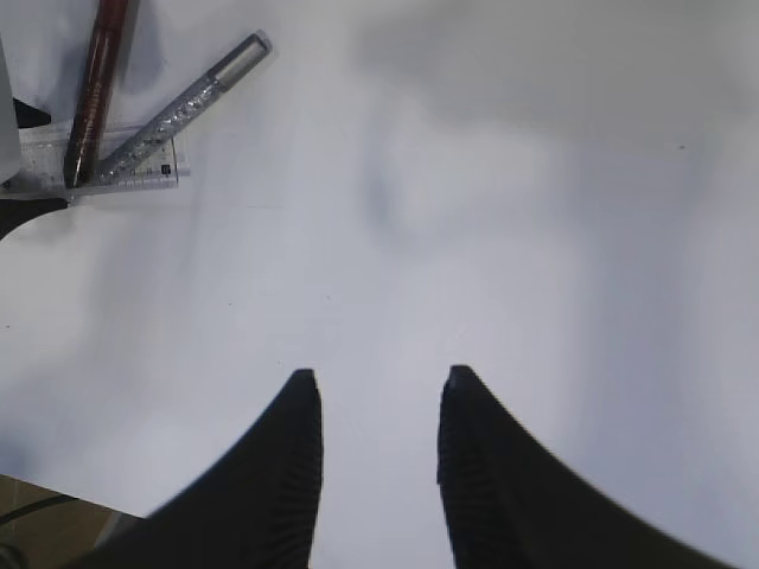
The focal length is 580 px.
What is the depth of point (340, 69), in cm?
30.8
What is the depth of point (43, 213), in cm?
33.5
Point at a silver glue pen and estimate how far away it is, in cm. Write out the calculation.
Location: (249, 53)
Edges: (97, 183), (267, 39)
Apparent size = sqrt((267 - 97)**2 + (183 - 39)**2) = 223 px
Actual size ~ 12.8 cm
Depth = focal length * actual size / apparent size = 580 * 12.8 / 223 = 33.3 cm
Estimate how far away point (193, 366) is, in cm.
34.8
